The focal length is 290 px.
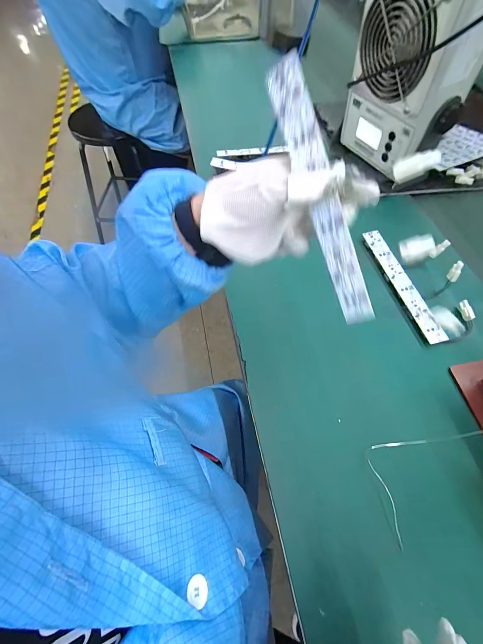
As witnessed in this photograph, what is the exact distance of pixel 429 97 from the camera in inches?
16.07

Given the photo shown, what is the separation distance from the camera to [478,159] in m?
0.551

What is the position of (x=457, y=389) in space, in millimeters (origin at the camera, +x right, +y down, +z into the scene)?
(253, 81, 328)

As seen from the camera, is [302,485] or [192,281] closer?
[192,281]

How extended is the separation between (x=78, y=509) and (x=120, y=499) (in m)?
0.025

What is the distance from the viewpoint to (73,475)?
166mm

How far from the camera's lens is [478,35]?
357 millimetres

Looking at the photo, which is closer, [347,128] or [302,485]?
[302,485]

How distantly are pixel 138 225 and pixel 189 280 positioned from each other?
0.060 m

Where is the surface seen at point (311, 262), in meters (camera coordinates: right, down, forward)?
(0.109, -0.090, 0.450)

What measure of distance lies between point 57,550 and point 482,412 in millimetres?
406

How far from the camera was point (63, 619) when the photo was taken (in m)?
0.126

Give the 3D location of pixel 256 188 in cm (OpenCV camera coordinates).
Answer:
(1.1, -9.5, 21.5)

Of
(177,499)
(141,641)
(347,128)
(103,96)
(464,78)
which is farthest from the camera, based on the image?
(103,96)

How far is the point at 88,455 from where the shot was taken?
0.175 m

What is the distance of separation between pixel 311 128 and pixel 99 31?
1.104 m

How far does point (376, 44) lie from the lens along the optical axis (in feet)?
1.376

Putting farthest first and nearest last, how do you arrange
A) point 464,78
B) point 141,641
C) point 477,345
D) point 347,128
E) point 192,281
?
point 347,128
point 464,78
point 477,345
point 192,281
point 141,641

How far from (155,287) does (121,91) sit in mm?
1098

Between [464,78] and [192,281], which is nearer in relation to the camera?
[192,281]

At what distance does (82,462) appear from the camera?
171mm

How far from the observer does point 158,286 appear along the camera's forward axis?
0.959ft

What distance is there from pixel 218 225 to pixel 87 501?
210 millimetres
